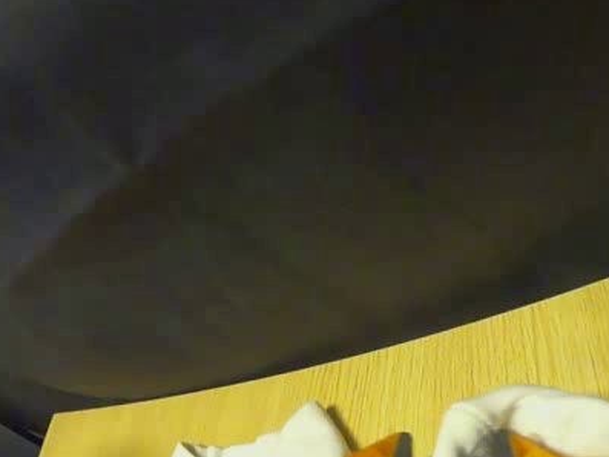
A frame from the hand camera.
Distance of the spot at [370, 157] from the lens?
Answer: Looks like 0.195 meters.
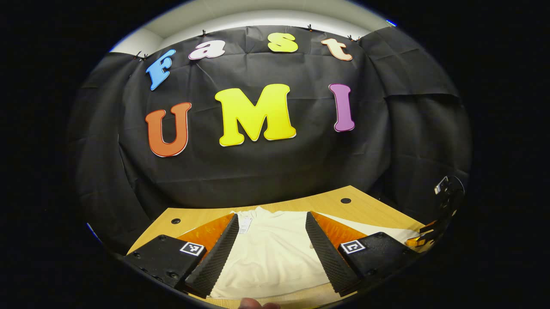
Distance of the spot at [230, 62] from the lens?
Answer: Looks like 0.511 meters.
